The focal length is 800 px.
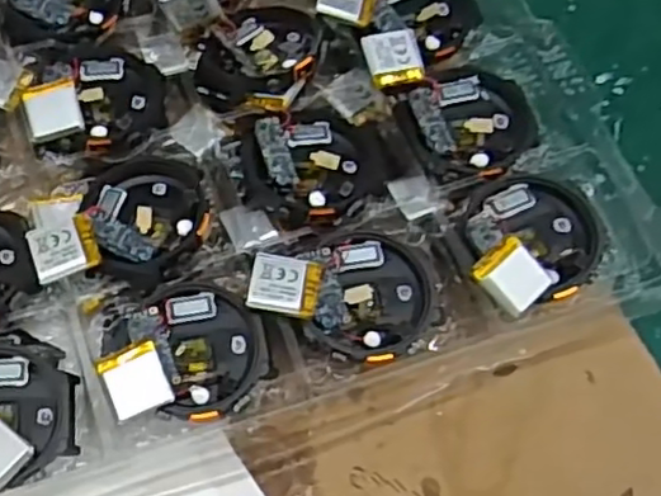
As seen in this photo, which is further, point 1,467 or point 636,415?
point 636,415

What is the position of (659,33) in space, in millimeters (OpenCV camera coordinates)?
(153, -102, 428)

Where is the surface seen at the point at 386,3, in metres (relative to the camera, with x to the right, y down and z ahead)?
(0.021, -0.105, 0.362)

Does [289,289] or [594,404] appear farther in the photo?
[594,404]

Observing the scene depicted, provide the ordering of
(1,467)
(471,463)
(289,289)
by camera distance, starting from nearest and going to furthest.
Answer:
(1,467) → (289,289) → (471,463)

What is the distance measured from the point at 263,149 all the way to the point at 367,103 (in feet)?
0.19

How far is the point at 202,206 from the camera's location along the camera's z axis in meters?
0.29

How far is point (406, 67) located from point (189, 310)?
0.434 feet

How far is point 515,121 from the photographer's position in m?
0.34

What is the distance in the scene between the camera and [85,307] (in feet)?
0.94

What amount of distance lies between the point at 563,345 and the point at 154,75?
19.7 cm

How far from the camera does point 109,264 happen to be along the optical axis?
0.908 ft

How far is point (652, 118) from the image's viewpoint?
403mm

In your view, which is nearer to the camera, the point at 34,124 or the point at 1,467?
the point at 1,467

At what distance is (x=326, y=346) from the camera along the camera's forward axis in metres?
0.28

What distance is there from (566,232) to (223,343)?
0.14 meters

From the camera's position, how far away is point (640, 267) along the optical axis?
1.049ft

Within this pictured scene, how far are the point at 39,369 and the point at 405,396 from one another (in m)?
0.14

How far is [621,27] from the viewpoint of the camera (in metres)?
0.43

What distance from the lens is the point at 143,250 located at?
11.12 inches

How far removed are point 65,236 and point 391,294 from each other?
0.12 m

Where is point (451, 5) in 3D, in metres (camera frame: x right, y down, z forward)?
(0.049, -0.105, 0.371)

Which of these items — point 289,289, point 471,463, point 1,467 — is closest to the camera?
point 1,467
